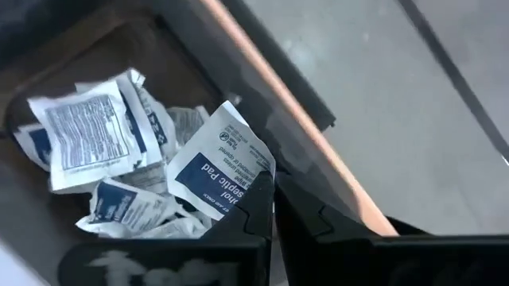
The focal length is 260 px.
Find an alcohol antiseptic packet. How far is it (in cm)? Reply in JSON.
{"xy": [96, 154], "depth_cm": 13.4}
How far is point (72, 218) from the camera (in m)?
0.171
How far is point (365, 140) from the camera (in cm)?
97.0
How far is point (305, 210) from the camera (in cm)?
7.1
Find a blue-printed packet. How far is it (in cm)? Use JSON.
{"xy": [218, 177], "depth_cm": 16.7}
